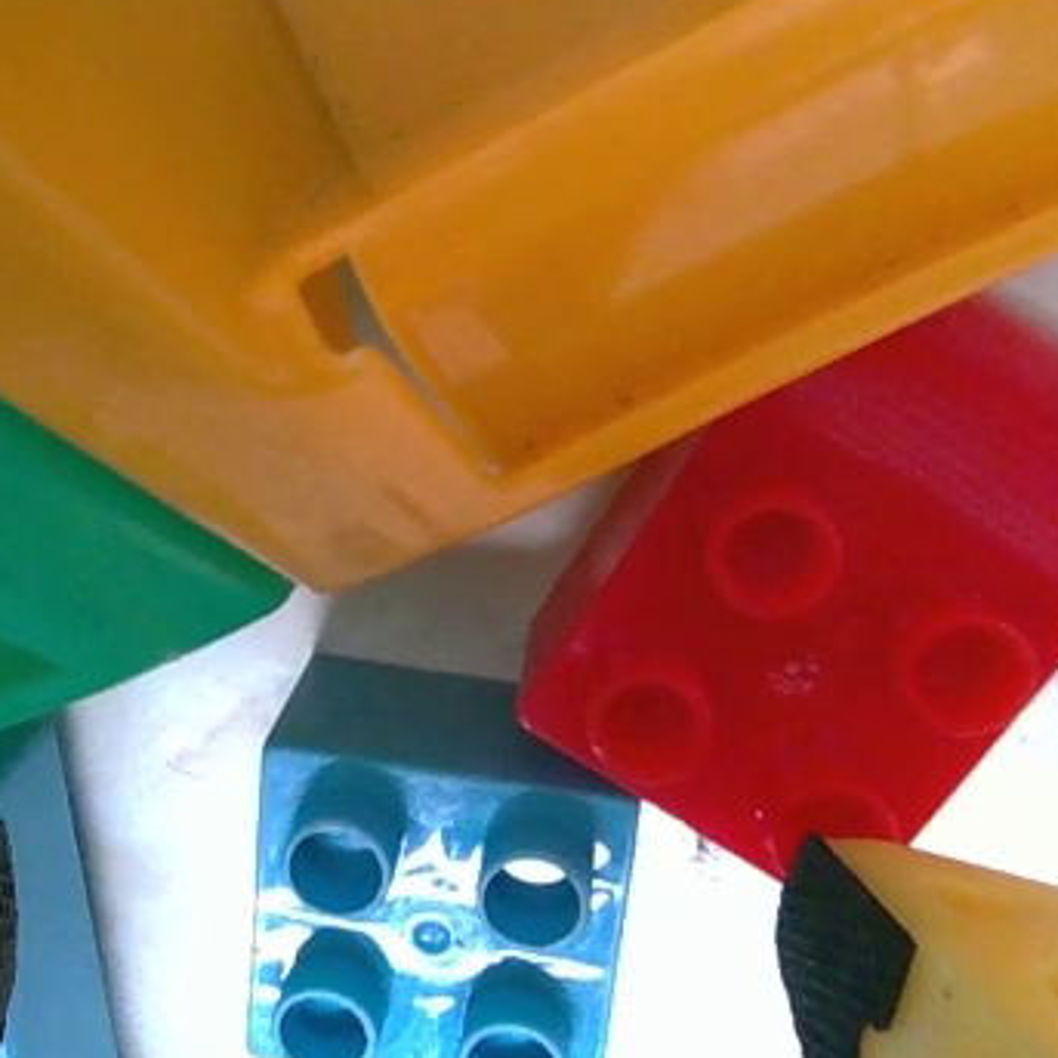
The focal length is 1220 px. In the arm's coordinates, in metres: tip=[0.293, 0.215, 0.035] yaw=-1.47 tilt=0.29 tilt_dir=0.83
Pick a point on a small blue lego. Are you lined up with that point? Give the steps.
Small blue lego: pixel (442, 889)
Where the gripper would land: (417, 835)
Offset right in the image ≈ 0.002 m
Offset up in the image ≈ -0.005 m
Image right, in the arm's axes = (cos(yaw), sin(yaw)) = (cos(-1.47), sin(-1.47)) = (0.101, -0.995)
Image up, in the arm's axes = (-sin(yaw), cos(yaw)) = (0.995, 0.101)
Move = offset right × image right + offset up × image up = 0.002 × (0.101, -0.995) + (-0.005) × (0.995, 0.101) = (-0.005, -0.002) m
New position = tip + move = (0.293, 0.215) + (-0.005, -0.002) = (0.288, 0.213) m
Length of the move = √((-0.005)² + (-0.002)²) = 0.005 m
Lined up (within 0.02 m)? 0.005 < 0.02, so yes
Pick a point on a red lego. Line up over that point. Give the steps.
Red lego: pixel (852, 581)
Where the gripper would land: (417, 835)
Offset right in the image ≈ 0.033 m
Offset up in the image ≈ 0.025 m
Image right, in the arm's axes = (cos(yaw), sin(yaw)) = (cos(-1.47), sin(-1.47)) = (0.101, -0.995)
Image up, in the arm's axes = (-sin(yaw), cos(yaw)) = (0.995, 0.101)
Move = offset right × image right + offset up × image up = 0.033 × (0.101, -0.995) + 0.025 × (0.995, 0.101) = (0.028, -0.030) m
New position = tip + move = (0.293, 0.215) + (0.028, -0.030) = (0.321, 0.185) m
Length of the move = √(0.028² + (-0.030)²) = 0.041 m
Lined up to begin with (within 0.02 m)? 0.041 ≥ 0.02, so no
